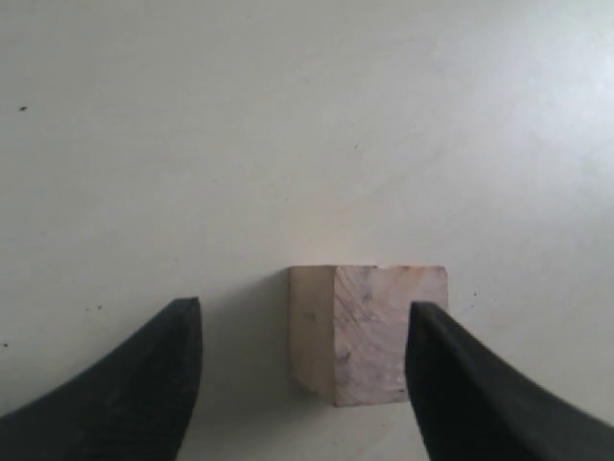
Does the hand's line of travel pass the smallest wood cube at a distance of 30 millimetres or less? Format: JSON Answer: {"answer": true}
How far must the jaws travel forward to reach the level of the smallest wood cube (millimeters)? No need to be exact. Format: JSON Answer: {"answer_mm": 19}
